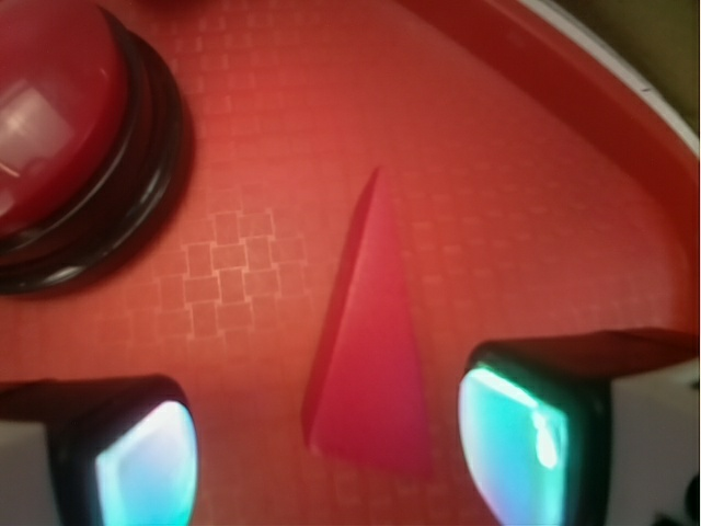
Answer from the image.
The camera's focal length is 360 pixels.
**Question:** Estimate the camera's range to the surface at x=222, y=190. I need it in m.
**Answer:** 0.115 m

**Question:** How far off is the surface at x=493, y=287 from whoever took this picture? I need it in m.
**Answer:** 0.116 m

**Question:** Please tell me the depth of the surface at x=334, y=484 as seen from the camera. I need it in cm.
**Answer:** 10.2 cm

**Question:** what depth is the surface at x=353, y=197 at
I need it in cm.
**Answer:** 11.9 cm

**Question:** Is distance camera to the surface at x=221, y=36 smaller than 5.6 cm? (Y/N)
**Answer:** N

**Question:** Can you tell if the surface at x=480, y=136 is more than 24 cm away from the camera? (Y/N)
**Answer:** N

